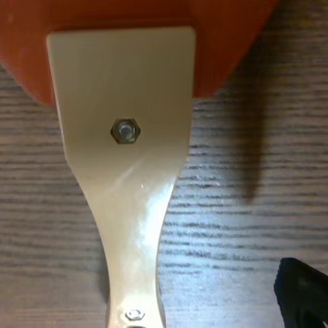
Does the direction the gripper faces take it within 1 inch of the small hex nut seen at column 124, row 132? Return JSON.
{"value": false}

